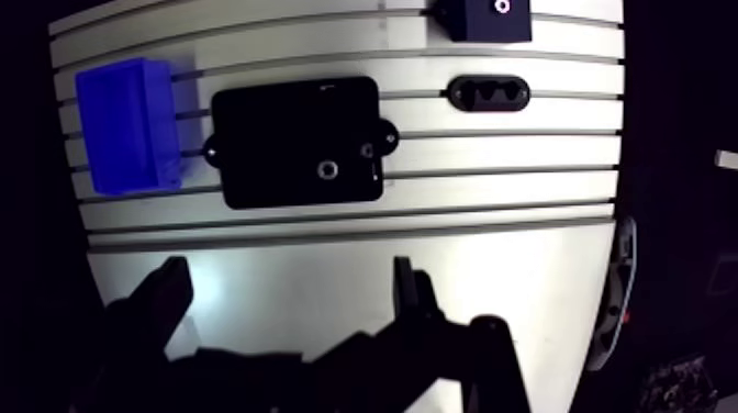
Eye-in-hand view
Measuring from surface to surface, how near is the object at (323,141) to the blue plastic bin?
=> 3.2 centimetres
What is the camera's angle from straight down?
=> 18 deg
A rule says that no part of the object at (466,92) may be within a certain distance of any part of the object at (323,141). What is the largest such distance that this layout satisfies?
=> 7.1 centimetres
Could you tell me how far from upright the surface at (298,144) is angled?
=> 89 deg
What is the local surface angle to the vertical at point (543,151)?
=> 90 deg
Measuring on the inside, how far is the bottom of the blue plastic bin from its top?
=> 7.5 centimetres
